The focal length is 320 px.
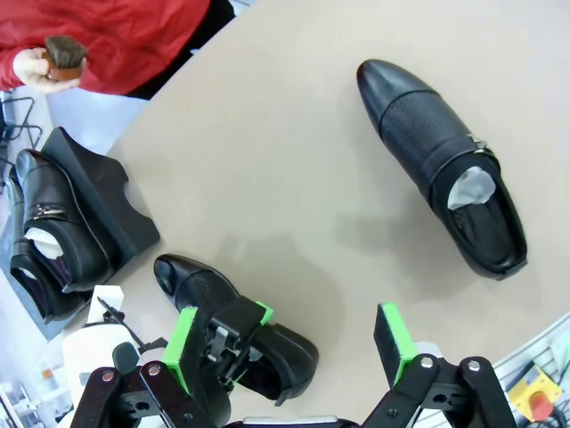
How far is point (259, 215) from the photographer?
42.1cm

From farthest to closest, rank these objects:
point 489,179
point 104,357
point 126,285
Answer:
1. point 126,285
2. point 489,179
3. point 104,357

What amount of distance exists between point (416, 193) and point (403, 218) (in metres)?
0.033

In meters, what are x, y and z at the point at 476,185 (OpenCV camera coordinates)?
(0.178, -0.032, 0.266)

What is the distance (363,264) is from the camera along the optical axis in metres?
0.378

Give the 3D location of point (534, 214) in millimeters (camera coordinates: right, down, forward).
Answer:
(291, -7, 300)

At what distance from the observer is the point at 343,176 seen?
380 millimetres

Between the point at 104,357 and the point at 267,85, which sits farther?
the point at 267,85

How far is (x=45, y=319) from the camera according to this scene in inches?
15.29

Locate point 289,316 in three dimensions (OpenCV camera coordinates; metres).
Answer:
(0.004, 0.128, 0.416)

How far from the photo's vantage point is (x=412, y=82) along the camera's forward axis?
0.308m

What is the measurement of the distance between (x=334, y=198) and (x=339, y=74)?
155mm

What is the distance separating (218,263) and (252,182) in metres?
0.124

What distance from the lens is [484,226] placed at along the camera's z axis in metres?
0.267

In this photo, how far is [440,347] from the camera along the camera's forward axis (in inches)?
13.72

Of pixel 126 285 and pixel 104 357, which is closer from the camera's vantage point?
pixel 104 357

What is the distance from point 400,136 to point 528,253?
211 millimetres

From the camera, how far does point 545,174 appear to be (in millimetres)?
291

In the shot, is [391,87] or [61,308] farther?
[61,308]

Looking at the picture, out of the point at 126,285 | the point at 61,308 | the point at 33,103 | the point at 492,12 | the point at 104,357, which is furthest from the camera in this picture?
the point at 33,103

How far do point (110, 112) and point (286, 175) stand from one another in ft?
5.947

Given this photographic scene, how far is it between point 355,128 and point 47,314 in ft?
1.691

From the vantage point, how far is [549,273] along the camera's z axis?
29.5cm
